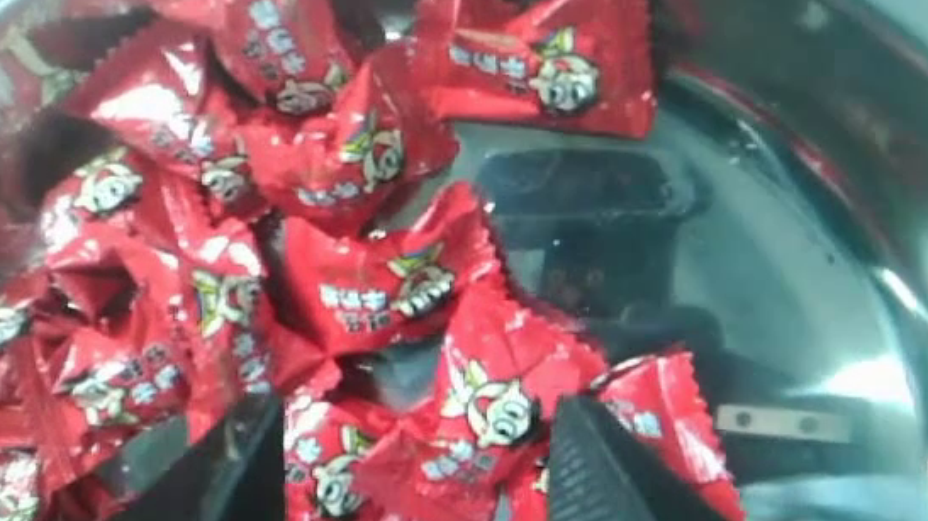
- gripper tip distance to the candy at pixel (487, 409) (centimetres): 2
